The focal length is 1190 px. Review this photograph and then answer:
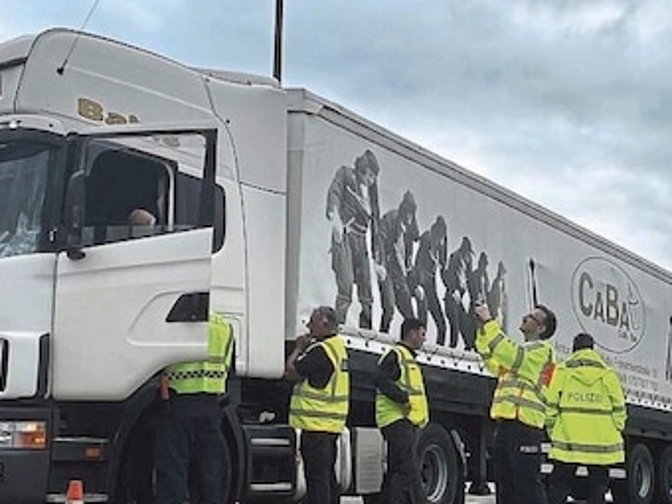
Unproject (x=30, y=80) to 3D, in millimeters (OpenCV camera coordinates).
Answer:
(-1986, -1118, 7814)

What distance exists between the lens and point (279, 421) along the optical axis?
9243mm

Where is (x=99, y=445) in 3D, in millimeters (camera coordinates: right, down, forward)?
(-1535, 1259, 7743)

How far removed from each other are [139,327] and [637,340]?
10253mm

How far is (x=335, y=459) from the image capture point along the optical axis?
8.57 meters

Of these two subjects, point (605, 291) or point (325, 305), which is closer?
point (325, 305)

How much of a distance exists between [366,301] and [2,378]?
151 inches

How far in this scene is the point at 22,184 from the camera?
25.4 feet

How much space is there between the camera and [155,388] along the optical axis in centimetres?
791

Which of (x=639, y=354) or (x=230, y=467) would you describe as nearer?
(x=230, y=467)

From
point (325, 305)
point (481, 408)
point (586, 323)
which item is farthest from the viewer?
point (586, 323)

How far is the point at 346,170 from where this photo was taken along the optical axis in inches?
404

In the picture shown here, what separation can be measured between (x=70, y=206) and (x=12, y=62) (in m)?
1.09

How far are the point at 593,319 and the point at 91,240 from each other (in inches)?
352

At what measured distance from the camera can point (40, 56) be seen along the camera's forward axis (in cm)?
789

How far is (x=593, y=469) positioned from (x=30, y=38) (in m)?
5.38

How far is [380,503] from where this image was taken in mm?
9730

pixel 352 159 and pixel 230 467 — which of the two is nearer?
pixel 230 467

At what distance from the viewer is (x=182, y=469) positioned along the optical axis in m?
7.66

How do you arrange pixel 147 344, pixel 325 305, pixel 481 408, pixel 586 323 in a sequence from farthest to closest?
pixel 586 323 → pixel 481 408 → pixel 325 305 → pixel 147 344

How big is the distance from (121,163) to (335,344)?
1.96 m

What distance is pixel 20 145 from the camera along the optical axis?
7777 mm

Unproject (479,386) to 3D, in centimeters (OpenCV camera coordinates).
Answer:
(146, 137, 1214)
